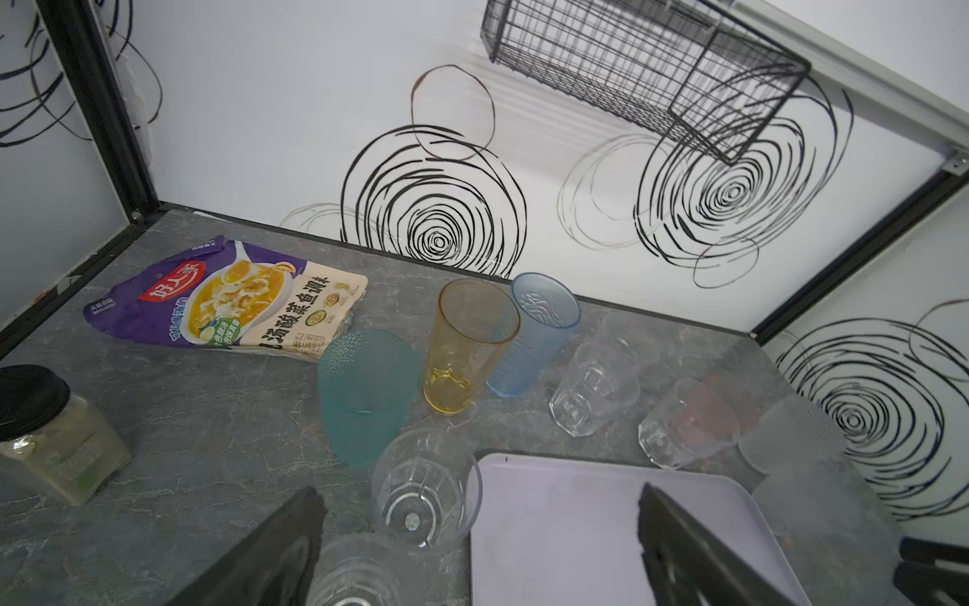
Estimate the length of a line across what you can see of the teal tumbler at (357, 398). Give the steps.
Physical span ≈ 7.0 cm
Edge pixels: (319, 398), (414, 398)
Apparent span = 414 - 319 = 95 px
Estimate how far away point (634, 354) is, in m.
0.59
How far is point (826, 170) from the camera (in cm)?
55.1
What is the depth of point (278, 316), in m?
0.39
